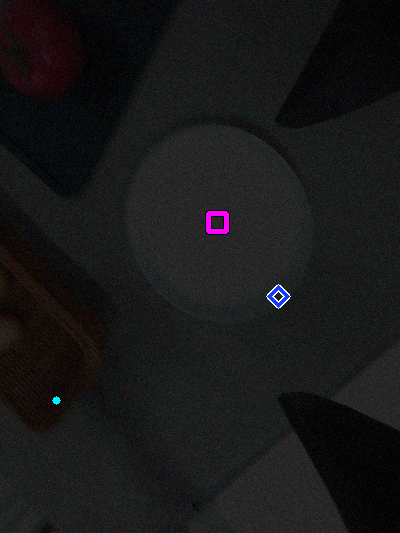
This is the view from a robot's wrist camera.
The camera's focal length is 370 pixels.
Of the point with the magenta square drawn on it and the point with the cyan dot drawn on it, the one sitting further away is the point with the cyan dot drawn on it.
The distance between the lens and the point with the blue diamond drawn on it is 344 millimeters.
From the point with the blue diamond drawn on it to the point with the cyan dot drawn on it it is 340 millimeters.
